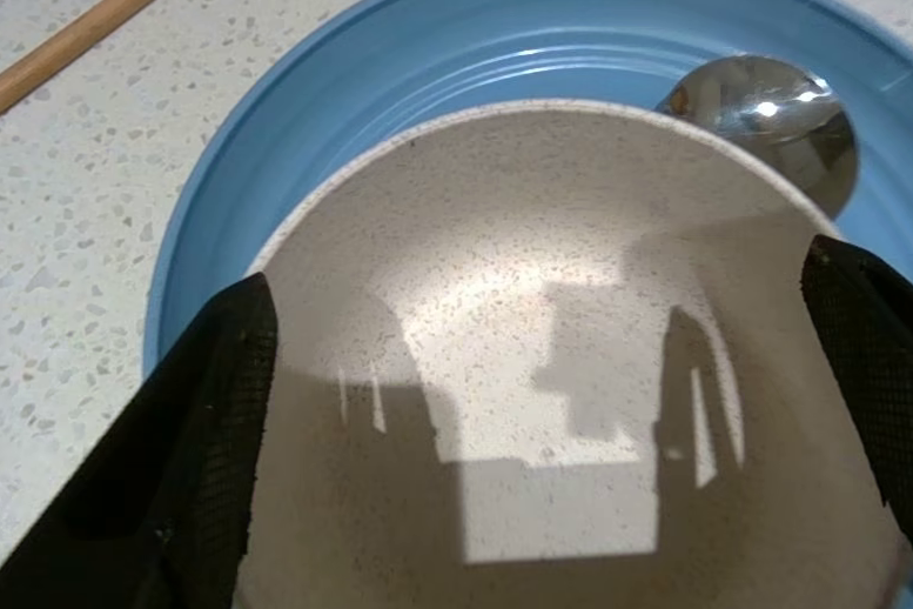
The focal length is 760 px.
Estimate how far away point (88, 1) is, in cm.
23.0
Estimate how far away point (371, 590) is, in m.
0.154
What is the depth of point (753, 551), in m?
0.150
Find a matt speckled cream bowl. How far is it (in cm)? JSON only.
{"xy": [576, 531], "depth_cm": 16.4}
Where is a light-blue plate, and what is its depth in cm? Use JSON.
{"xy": [581, 20], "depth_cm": 20.5}
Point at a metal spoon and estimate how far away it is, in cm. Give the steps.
Pixel: (749, 96)
Edges: (696, 68), (857, 167)
Apparent size = √((857 - 696)² + (167 - 68)²) = 189 px
Actual size ≈ 4.6 cm
Distance from the camera = focal length · actual size / apparent size = 760 · 4.6 / 189 = 18.5 cm
